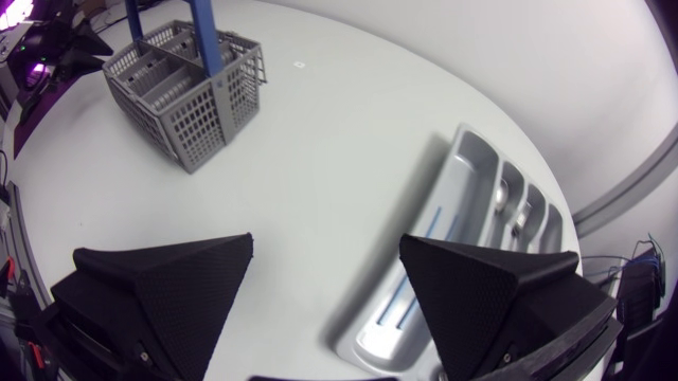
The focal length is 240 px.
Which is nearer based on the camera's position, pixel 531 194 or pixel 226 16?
pixel 531 194

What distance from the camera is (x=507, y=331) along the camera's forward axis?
0.117 ft

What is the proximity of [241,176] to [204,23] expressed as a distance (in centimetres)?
18.6

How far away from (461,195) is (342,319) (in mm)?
245

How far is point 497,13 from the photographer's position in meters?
0.349

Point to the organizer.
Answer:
(468, 207)

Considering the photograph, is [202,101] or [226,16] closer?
[202,101]

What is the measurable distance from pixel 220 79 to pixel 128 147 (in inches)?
8.59

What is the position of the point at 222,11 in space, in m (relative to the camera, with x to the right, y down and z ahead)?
(-0.318, -0.501, 0.540)

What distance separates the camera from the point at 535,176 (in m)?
0.393

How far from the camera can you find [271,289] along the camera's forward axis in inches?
8.96

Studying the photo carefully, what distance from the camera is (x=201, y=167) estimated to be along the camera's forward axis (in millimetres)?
283

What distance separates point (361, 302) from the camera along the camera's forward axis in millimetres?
234

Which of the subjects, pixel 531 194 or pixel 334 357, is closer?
pixel 334 357

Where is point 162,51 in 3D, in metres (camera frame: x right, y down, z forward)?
(-0.219, -0.168, 0.228)

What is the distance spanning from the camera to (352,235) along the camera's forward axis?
0.272 metres

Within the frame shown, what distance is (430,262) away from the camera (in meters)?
0.077

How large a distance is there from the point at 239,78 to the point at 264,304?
24.9cm
